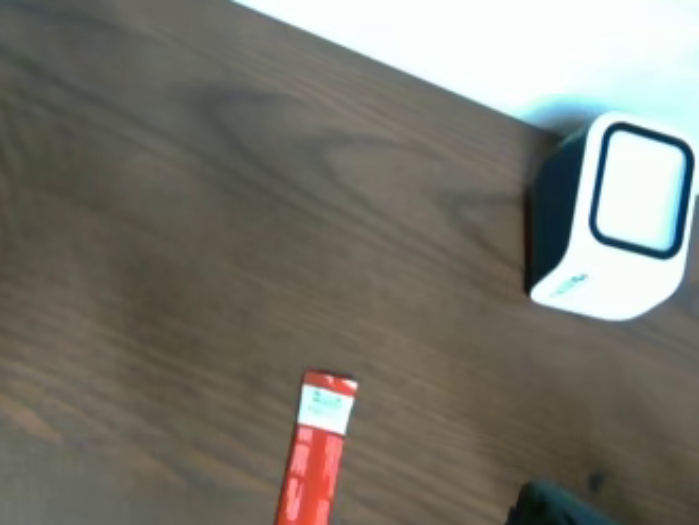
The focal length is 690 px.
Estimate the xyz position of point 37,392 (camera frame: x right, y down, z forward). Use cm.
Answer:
(-17.8, 7.4, 36.9)

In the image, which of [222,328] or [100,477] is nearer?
[100,477]

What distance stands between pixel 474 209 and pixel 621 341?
0.144 metres

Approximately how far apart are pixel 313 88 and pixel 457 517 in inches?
12.46

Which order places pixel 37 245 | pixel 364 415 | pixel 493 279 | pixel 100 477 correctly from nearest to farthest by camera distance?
1. pixel 100 477
2. pixel 37 245
3. pixel 364 415
4. pixel 493 279

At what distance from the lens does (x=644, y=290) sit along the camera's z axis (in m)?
0.505

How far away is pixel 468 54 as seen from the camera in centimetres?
54.9

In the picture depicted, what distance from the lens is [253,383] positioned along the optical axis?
423 millimetres

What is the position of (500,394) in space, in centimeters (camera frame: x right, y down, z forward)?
(9.9, 8.9, 48.9)

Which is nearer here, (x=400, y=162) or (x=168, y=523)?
(x=168, y=523)

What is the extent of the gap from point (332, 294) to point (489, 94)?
8.99 inches

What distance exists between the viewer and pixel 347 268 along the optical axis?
0.480m

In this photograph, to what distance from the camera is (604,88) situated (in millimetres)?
560

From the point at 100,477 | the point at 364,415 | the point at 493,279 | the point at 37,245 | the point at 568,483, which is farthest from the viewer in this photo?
the point at 493,279

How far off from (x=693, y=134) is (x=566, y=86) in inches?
4.33

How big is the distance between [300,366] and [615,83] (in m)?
0.321

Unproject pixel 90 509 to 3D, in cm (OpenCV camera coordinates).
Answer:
(-14.2, 13.6, 35.8)

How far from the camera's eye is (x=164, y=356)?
40.7 centimetres

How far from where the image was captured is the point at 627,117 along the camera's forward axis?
0.504 m

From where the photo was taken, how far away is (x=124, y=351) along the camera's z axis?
39.8 cm

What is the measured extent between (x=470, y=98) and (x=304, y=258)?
213 millimetres

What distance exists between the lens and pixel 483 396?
48.3 centimetres

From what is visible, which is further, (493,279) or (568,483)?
(493,279)
